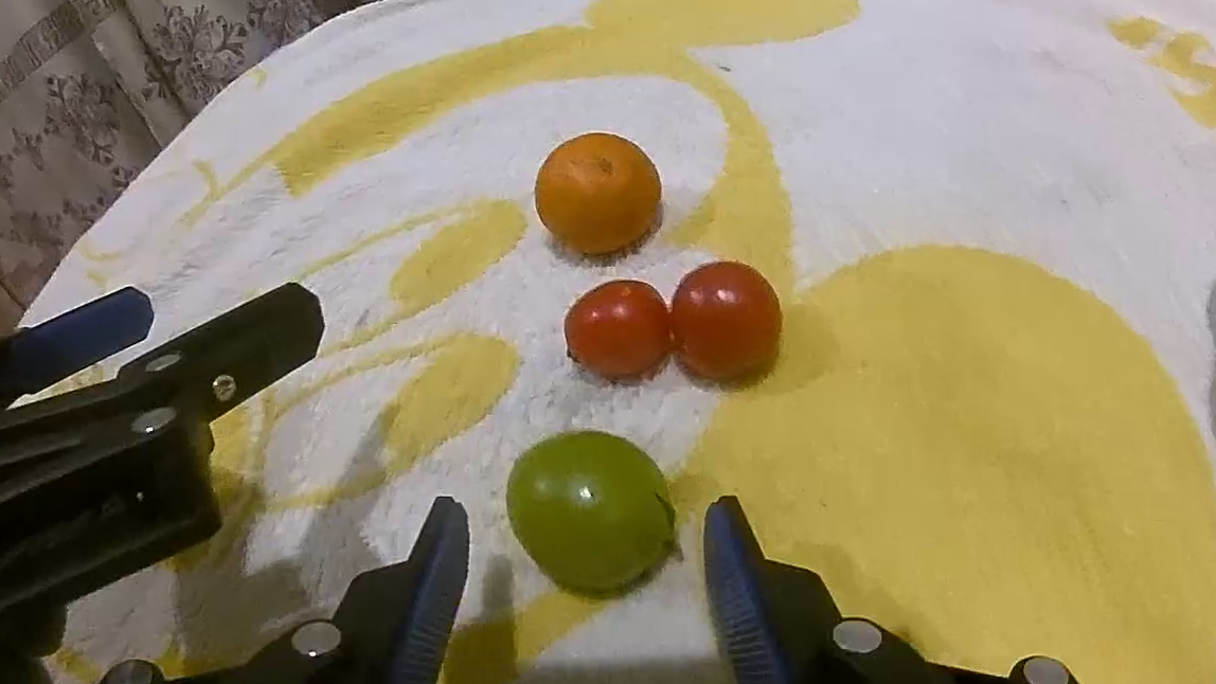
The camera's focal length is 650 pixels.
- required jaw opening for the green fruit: 32 mm
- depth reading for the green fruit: 126 mm
